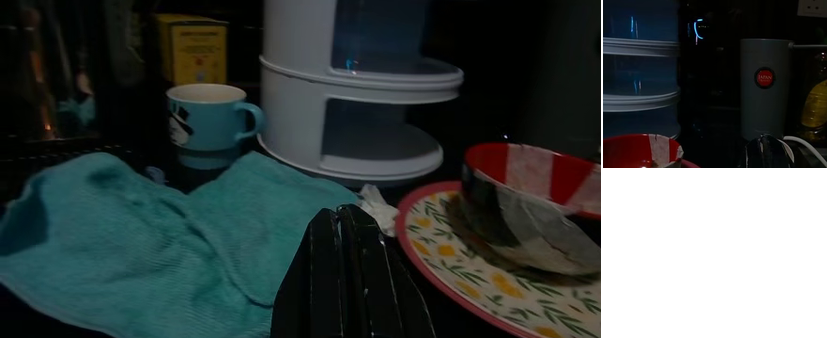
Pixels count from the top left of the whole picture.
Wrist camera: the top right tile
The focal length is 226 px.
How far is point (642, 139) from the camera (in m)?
0.35
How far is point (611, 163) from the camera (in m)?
0.32
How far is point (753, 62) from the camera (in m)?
0.49
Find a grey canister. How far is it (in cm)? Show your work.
Pixel: (765, 88)
Endpoints: (740, 89), (788, 89)
Size in pixels = 788 - 740 = 48 px
Real size ~ 10.9 cm
Depth = focal length * real size / size in pixels = 226 * 10.9 / 48 = 51.3 cm
